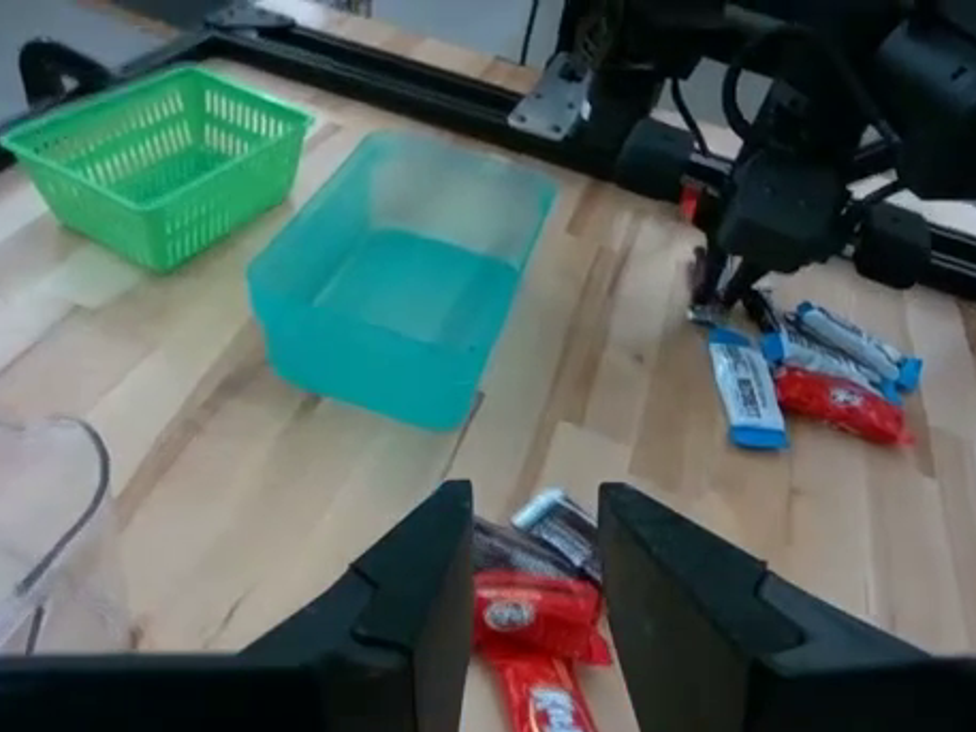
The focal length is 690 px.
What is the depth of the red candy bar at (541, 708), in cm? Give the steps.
Actual size ≈ 3.0 cm
Endpoints: (509, 719), (582, 695)
Apparent size = √((582 - 509)² + (719 - 695)²) = 77 px
Depth = focal length × actual size / apparent size = 690 × 3.0 / 77 = 26.9 cm
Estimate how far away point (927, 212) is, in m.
0.636
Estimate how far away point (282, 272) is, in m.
0.361
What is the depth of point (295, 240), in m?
0.364
